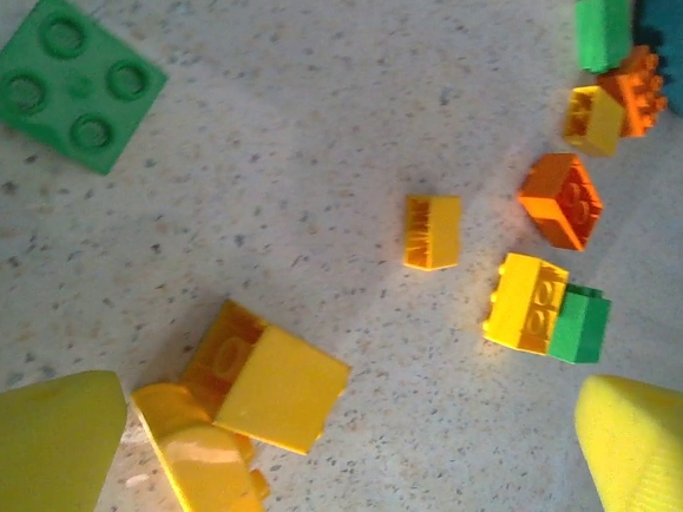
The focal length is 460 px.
Give me the width of the orange brick located at (560, 198), please.
4 cm
Is the small yellow brick located at (432, 231)'s width bigger than 1 cm? Answer yes or no.
yes
Is the flat green plate or the small yellow brick located at (432, 231) the nearer one?
the flat green plate
